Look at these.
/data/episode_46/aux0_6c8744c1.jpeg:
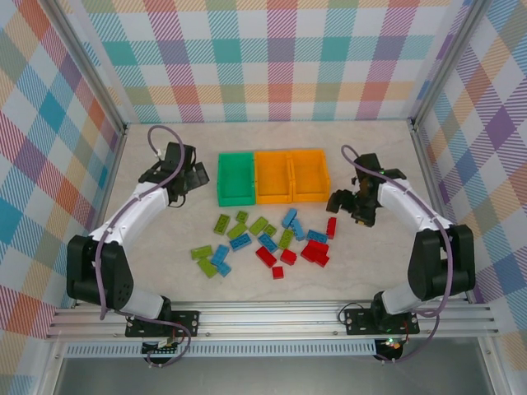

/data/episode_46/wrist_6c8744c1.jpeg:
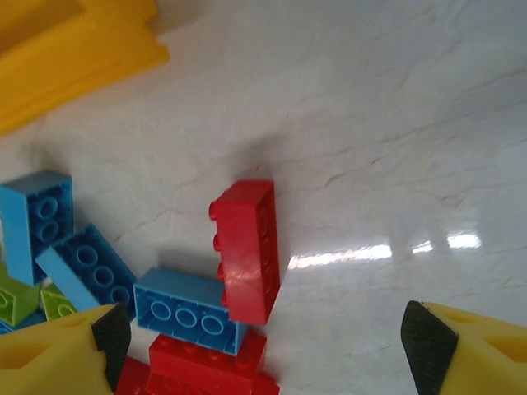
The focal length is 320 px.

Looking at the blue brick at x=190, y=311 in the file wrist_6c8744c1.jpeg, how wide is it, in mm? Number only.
36
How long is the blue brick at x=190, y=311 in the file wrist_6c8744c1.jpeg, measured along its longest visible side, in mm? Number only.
66
